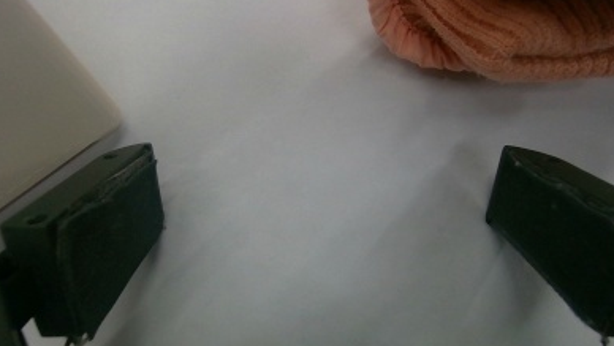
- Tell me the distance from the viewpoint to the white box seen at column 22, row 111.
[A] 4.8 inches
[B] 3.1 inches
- [B] 3.1 inches
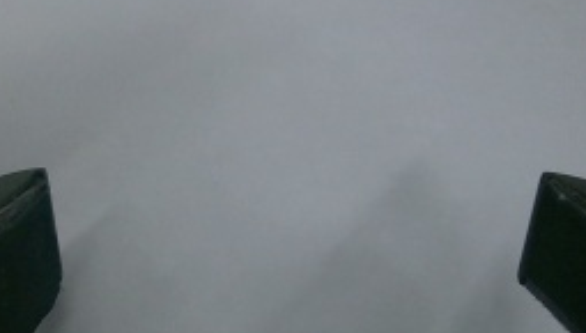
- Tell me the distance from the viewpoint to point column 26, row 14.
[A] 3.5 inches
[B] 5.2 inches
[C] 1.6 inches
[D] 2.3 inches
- [B] 5.2 inches
